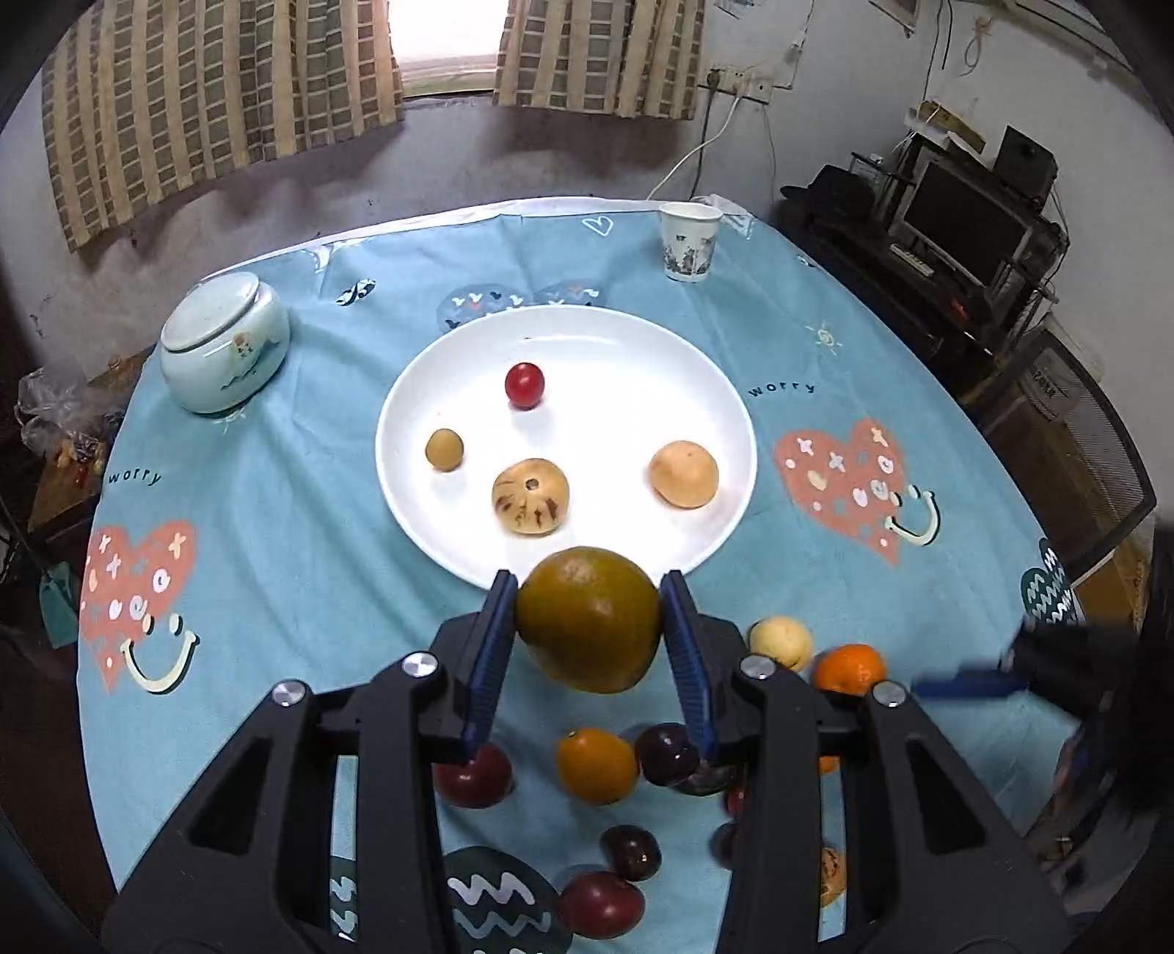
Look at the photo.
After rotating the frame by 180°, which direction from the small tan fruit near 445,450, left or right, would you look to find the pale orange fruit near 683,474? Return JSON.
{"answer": "left"}
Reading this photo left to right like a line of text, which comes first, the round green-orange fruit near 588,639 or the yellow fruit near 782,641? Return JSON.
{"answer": "the round green-orange fruit"}
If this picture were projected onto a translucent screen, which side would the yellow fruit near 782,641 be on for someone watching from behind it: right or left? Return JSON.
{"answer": "left"}
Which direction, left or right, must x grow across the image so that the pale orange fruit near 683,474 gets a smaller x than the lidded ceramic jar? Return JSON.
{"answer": "left"}
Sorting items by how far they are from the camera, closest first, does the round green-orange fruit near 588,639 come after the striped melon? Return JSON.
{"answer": "no"}
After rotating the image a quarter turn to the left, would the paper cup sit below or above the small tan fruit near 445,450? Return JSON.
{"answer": "above"}
